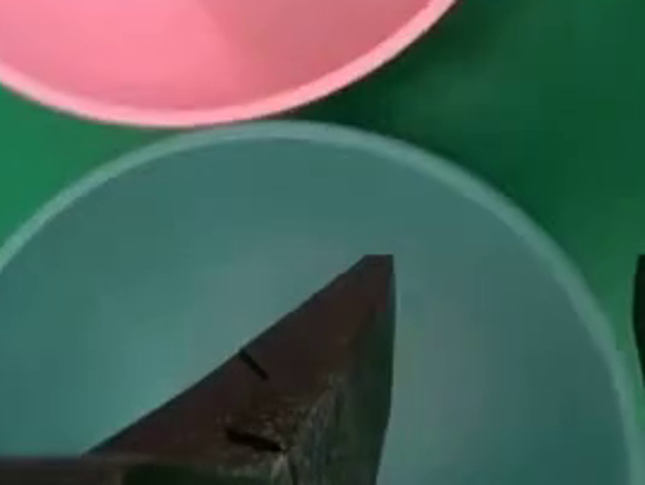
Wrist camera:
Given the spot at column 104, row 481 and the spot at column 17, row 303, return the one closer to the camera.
spot at column 104, row 481

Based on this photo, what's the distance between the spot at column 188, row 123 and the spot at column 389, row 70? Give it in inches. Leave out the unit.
3.2

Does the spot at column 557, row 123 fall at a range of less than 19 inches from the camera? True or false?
True

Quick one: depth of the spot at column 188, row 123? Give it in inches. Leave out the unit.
6.1

